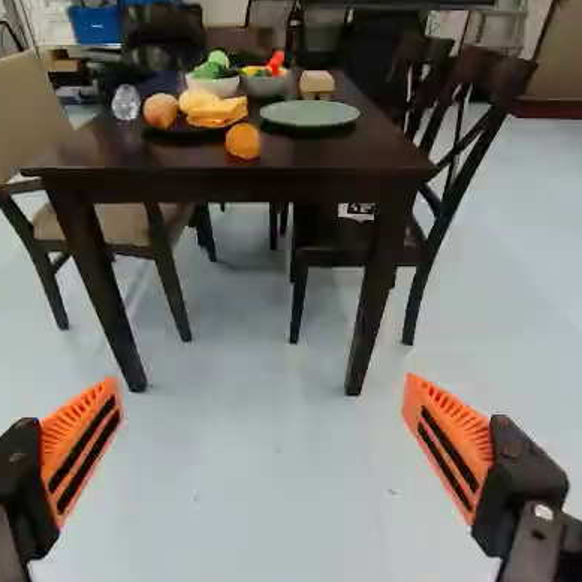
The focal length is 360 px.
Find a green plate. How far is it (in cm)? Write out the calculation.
Position in the image: (296, 114)
Opposite edges: (261, 114), (359, 114)
Size in pixels = 359 - 261 = 98 px
Physical size ≈ 25.1 cm
Depth = focal length * physical size / size in pixels = 360 * 25.1 / 98 = 92.2 cm
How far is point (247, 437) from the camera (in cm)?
101.2
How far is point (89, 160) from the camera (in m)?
0.681
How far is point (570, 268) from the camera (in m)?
1.639
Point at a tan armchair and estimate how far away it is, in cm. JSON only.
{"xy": [0, 112], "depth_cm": 94.3}
